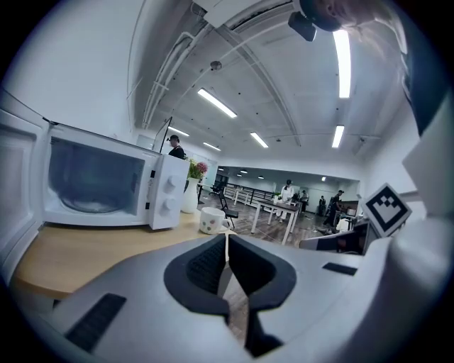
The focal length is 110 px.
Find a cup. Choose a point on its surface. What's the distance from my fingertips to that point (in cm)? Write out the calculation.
Where the fingertips would meet: pixel (233, 230), depth ≈ 11.0 cm
Cup: pixel (211, 220), depth ≈ 39.1 cm
Forward = object depth − fingertip depth = 39.1 − 11.0 = 28.1 cm
Right of the fingertips ≈ -6.6 cm
Down from the fingertips ≈ 9.6 cm
Distance = √(forward² + right² + down²) = √(28.1² + (-6.6)² + 9.6²) = 30.4 cm
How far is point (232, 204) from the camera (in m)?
5.03
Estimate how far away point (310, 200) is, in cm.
474.0
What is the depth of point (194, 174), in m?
0.58
